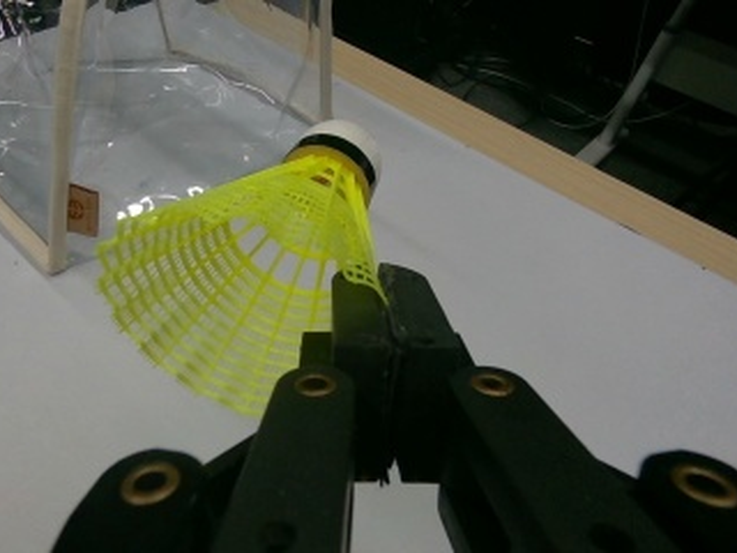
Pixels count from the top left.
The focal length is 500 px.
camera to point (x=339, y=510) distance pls about 5.0 centimeters
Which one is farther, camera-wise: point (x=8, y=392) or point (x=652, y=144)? point (x=652, y=144)
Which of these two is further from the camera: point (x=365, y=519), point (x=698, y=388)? point (x=698, y=388)
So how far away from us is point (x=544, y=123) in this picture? about 166.6 centimeters
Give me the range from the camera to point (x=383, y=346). about 8.0 centimeters
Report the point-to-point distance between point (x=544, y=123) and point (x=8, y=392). about 170.4 centimeters
